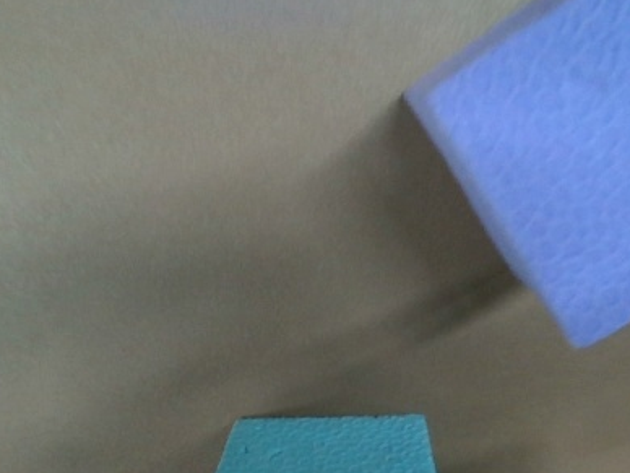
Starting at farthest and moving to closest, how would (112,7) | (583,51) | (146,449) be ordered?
1. (146,449)
2. (112,7)
3. (583,51)

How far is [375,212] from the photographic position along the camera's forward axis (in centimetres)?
17.5

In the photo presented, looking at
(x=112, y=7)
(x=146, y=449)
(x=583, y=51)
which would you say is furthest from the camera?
(x=146, y=449)

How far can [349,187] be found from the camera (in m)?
0.175

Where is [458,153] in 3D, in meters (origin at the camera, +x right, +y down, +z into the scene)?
(0.026, -0.015, 0.112)

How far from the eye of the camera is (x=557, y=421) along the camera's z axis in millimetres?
184

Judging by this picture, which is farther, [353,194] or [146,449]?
[146,449]

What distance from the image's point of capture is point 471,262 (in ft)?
0.579

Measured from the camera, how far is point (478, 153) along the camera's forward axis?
0.112 metres

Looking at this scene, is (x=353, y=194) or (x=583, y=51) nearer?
(x=583, y=51)

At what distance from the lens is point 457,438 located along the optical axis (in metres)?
0.188

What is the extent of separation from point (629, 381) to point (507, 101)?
0.115 m

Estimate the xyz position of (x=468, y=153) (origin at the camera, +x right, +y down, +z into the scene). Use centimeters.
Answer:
(2.7, -1.5, 11.2)

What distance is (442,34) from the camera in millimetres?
165

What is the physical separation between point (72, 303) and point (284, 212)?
6.9 cm

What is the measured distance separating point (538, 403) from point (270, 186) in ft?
0.338

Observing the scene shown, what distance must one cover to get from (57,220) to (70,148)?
2.1 centimetres

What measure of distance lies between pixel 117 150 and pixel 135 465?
9.8cm

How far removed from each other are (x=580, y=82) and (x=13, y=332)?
16.8cm

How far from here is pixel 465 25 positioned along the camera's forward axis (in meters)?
0.164

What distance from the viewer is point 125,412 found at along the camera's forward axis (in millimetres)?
193

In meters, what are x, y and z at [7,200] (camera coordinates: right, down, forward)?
(-0.086, -0.010, 0.182)
